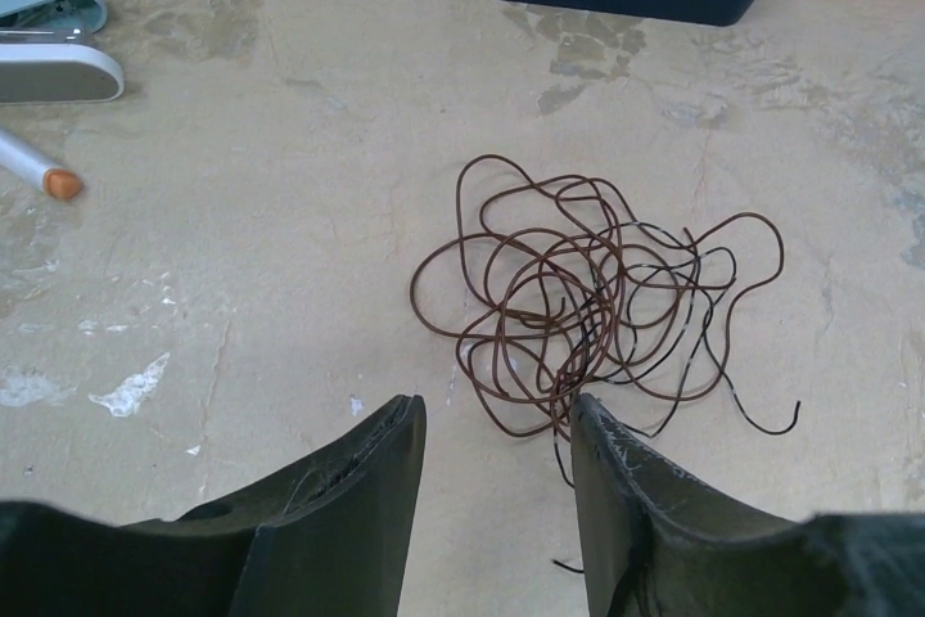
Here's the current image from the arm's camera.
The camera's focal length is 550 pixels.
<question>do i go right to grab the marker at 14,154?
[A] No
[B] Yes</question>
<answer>[A]</answer>
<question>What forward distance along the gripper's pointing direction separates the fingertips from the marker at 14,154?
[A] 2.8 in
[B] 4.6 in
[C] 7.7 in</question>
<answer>[B]</answer>
